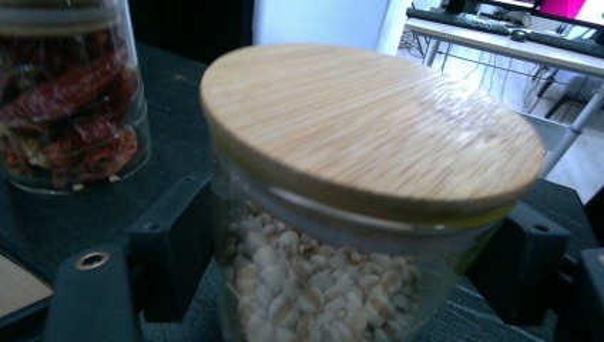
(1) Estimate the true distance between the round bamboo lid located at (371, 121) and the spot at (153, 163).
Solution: I'd say 14.1 cm.
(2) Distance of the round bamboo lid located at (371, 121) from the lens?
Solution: Around 5.2 cm.
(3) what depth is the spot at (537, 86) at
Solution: It's about 259.2 cm away.
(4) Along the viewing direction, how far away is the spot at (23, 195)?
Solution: Around 13.5 cm.
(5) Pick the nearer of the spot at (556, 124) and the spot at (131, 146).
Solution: The spot at (131, 146) is closest.
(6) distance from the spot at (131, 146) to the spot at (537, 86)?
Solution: My estimate is 329.1 cm.
